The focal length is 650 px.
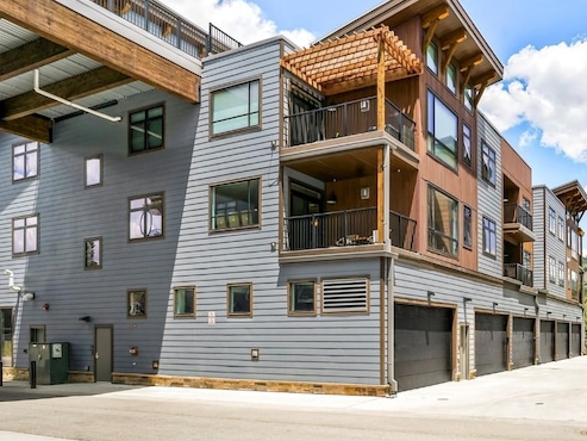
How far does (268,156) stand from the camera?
810 inches

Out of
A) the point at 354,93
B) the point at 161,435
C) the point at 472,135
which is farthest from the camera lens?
the point at 472,135

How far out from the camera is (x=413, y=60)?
20.2m

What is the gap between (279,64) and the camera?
20542mm

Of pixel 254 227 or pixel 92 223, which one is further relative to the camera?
pixel 92 223

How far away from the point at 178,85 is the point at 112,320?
29.0 feet

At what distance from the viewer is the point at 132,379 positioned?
22.9 m

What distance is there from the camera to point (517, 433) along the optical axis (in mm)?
11730

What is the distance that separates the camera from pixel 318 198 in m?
22.6

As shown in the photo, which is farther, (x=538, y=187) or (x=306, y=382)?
(x=538, y=187)

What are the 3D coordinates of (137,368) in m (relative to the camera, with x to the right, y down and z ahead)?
(-5.48, 5.21, 22.90)

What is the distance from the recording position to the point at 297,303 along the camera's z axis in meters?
19.5

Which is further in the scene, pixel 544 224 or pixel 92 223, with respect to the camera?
pixel 544 224

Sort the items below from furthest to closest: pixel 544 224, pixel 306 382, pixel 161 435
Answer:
pixel 544 224
pixel 306 382
pixel 161 435

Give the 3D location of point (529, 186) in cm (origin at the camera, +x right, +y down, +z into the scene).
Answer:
(1390, -200, 3830)

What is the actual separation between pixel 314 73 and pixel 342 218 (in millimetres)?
4874

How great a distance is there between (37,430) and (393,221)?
38.2 ft

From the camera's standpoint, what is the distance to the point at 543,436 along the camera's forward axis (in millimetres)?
11299

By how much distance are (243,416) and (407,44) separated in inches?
529

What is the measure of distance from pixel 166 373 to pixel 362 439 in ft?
40.8

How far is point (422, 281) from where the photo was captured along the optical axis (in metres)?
20.7

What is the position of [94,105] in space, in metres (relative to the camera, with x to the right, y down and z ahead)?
(-7.77, -4.49, 25.52)

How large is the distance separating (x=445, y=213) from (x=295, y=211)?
5.85m
